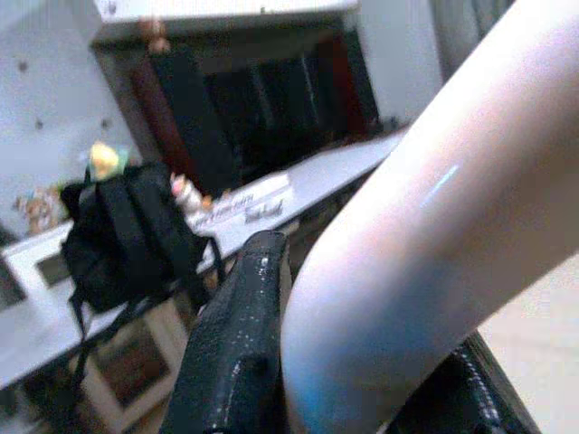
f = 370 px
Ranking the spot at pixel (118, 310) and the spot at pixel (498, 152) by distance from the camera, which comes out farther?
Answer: spot at pixel (118, 310)
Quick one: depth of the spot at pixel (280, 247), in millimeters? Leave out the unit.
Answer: 83
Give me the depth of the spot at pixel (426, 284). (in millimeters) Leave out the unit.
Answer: 63
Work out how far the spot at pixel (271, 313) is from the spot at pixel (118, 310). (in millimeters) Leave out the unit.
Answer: 843
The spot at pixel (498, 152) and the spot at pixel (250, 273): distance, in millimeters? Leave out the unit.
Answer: 48
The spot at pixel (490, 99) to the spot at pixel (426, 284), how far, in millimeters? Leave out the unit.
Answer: 33
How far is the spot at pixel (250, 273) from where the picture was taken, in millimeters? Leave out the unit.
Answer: 71
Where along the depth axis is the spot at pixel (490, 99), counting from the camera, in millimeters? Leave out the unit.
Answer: 60
